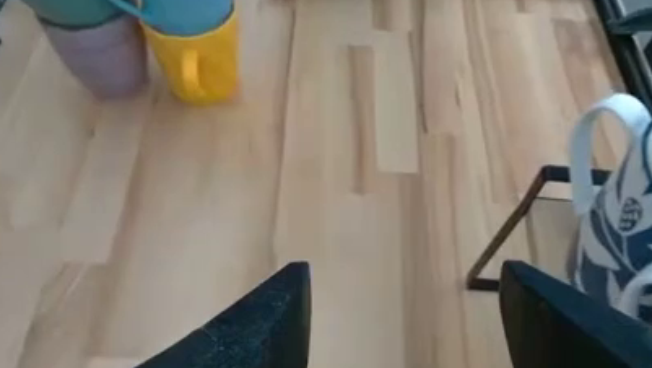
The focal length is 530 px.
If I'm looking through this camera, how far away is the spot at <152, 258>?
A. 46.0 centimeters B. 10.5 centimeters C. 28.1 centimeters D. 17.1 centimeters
A.
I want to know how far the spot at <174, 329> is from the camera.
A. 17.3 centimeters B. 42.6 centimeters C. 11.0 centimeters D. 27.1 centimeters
B.
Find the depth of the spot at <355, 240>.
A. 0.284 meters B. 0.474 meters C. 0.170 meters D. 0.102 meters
B.
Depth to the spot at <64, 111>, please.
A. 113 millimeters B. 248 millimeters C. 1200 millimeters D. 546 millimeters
D.
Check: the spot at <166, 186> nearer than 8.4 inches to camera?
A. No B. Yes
A.
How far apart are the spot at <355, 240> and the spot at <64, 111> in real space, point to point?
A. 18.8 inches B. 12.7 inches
B.
